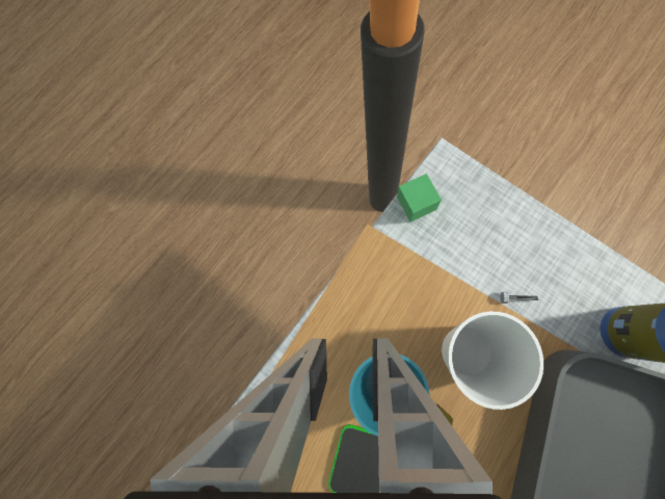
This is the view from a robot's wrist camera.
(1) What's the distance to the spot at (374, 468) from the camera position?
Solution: From the viewpoint of this photo, the spot at (374, 468) is 0.39 m away.
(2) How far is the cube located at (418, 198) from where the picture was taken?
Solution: In camera coordinates, the cube located at (418, 198) has a depth of 0.42 m.
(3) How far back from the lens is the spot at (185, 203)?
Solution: Measured from the camera, the spot at (185, 203) is 1.24 m away.
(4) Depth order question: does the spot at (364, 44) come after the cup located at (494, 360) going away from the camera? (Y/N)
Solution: Y
